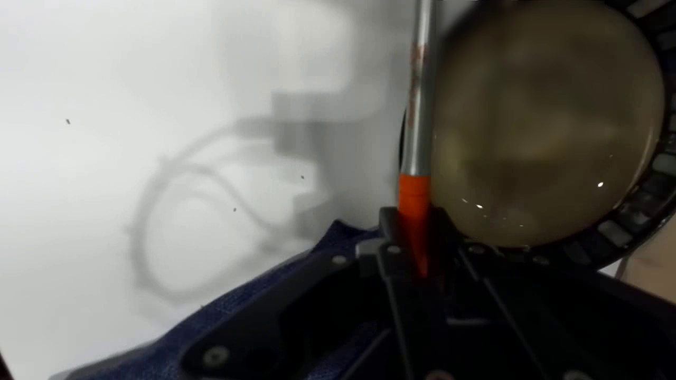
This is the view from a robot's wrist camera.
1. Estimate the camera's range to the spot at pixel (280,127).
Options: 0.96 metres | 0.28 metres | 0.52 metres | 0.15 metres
0.28 metres
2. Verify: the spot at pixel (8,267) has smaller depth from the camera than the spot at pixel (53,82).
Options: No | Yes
No
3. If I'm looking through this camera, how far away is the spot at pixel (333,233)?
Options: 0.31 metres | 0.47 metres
0.31 metres
